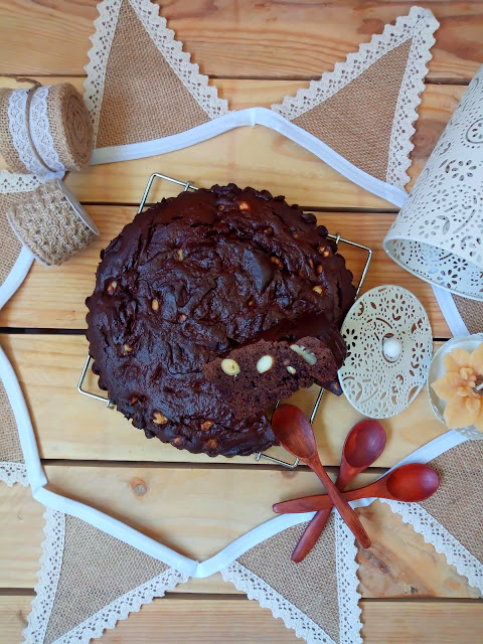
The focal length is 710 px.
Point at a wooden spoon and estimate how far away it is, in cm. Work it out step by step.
Location: (381, 489)
Opposite edges: (275, 511), (438, 479)
Apparent size = √((438 - 275)² + (511 - 479)²) = 166 px
True size ≈ 15.1 cm
Depth = focal length × true size / apparent size = 710 × 15.1 / 166 = 64.6 cm
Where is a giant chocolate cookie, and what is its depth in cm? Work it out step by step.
Location: (207, 307)
Opposite edges: (121, 410), (296, 206)
Apparent size = √((296 - 121)² + (410 - 206)²) = 269 px
True size ≈ 21.0 cm
Depth = focal length × true size / apparent size = 710 × 21.0 / 269 = 55.4 cm
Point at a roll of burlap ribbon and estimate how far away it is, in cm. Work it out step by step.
Location: (51, 222)
Opposite edges: (19, 197), (85, 247)
Apparent size = √((85 - 19)² + (247 - 197)²) = 83 px
True size ≈ 6.9 cm
Depth = focal length × true size / apparent size = 710 × 6.9 / 83 = 59.0 cm
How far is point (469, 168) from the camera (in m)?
0.53
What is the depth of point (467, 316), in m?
0.65
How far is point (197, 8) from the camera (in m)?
0.65
